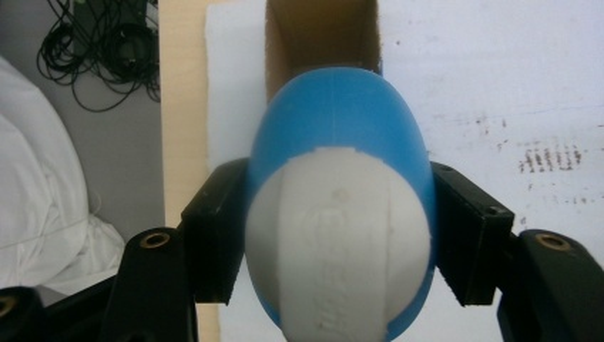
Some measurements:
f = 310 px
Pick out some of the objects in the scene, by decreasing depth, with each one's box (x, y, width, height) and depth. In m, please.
1. black cable: [37, 0, 123, 113], 1.199 m
2. white cloth: [0, 57, 124, 238], 1.141 m

